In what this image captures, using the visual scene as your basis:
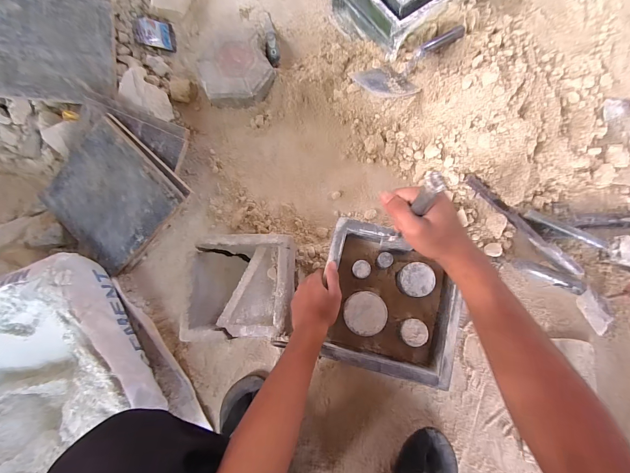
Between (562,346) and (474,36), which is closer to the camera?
(562,346)

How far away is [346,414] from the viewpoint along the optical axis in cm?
57.2

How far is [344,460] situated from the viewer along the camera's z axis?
559mm

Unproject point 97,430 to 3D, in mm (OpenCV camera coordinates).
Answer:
(-187, 166, 245)

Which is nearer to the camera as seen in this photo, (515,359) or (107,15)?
(515,359)

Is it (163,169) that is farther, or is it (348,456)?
(163,169)

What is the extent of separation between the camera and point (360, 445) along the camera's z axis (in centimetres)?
56.0

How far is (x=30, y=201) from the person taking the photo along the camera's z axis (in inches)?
29.94

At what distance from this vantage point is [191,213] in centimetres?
69.3

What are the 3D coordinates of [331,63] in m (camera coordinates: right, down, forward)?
(0.041, -0.421, 0.701)

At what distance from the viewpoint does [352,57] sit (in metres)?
0.701

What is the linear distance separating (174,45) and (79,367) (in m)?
0.797

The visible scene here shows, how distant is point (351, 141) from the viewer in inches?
26.99

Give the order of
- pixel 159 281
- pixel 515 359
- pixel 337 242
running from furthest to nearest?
1. pixel 159 281
2. pixel 337 242
3. pixel 515 359

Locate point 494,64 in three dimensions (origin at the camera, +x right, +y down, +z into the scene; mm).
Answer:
(377, -360, 597)

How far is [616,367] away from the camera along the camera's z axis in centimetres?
55.2

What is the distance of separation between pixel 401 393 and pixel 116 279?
2.223 ft

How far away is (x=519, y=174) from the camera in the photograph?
1.903 feet

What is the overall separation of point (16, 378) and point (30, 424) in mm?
99

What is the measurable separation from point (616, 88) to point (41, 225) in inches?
53.58

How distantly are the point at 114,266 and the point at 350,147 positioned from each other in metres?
0.612

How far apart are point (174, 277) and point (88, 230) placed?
202mm

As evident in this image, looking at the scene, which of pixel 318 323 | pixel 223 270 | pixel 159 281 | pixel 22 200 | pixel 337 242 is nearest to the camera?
pixel 318 323
